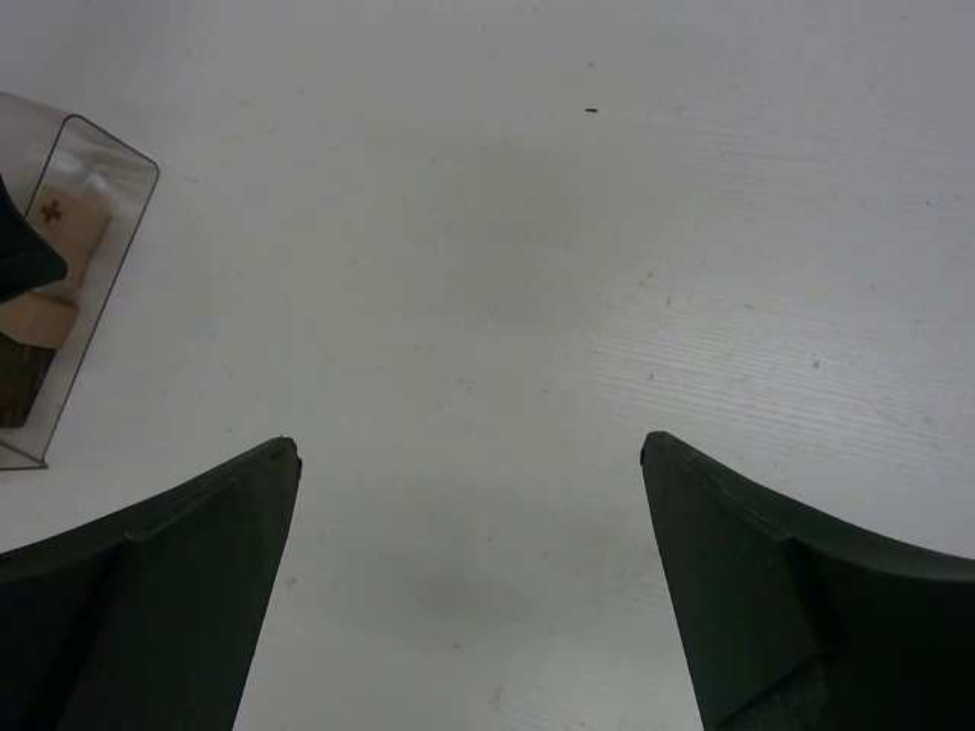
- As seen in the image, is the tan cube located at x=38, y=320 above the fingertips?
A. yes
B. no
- A
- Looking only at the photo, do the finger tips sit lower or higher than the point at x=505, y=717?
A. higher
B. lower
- A
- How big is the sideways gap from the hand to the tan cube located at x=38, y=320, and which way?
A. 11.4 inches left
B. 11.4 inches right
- A
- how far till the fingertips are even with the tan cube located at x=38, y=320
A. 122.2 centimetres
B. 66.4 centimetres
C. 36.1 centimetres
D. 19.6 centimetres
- D
